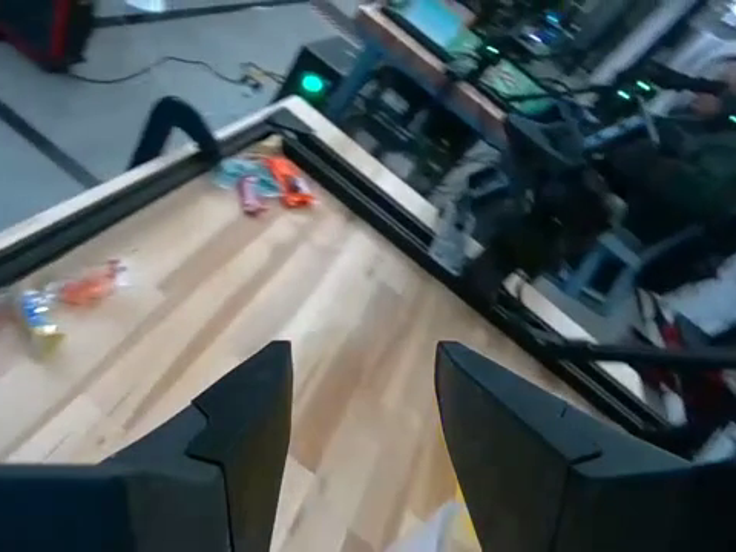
the surface at (537, 65) distance from viewpoint (cm): 239.8
straight-line distance the surface at (390, 335) to the surface at (512, 405) (cm): 50.0
depth of the surface at (54, 250) (cm): 37.7
closest to lens, the surface at (512, 405) or the surface at (14, 523): surface at (14, 523)
